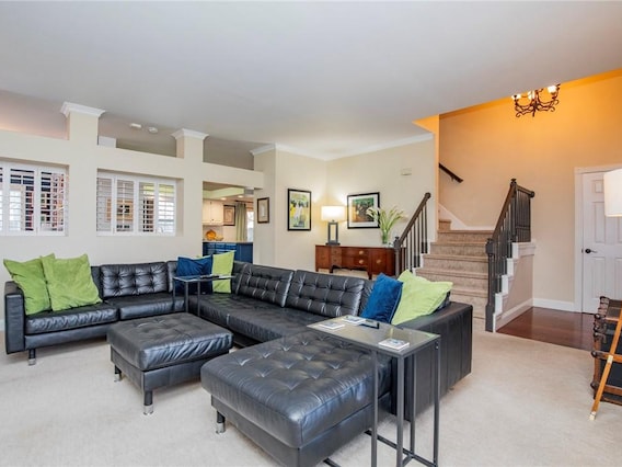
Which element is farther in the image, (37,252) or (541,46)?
(37,252)

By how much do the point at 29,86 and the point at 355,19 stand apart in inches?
144

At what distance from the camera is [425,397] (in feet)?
6.80

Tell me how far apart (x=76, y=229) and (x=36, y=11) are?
2.67 m

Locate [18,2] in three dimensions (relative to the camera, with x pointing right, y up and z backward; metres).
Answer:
(-2.09, 1.64, -2.37)

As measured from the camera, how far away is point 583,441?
1.95 metres

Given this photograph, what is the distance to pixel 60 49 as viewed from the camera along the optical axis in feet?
9.76

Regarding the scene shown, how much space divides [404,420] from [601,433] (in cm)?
118

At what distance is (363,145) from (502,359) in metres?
4.25

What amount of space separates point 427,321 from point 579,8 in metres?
2.46

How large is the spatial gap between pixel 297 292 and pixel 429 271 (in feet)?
8.39

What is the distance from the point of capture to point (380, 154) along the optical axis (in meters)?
6.23

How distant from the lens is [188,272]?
4.20 metres

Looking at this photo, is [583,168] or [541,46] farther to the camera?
[583,168]

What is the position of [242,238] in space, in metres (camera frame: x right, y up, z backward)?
(-2.35, -0.17, -11.48)

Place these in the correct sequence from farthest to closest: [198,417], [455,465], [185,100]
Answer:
1. [185,100]
2. [198,417]
3. [455,465]

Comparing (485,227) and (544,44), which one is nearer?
(544,44)

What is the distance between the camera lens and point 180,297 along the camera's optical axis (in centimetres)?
397

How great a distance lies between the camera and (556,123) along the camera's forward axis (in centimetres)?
534

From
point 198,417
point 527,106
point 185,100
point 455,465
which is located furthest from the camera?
point 527,106

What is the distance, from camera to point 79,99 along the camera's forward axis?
405 centimetres

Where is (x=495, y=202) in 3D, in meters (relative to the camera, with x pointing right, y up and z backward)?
(3.23, 0.55, -5.93)

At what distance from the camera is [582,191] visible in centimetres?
509
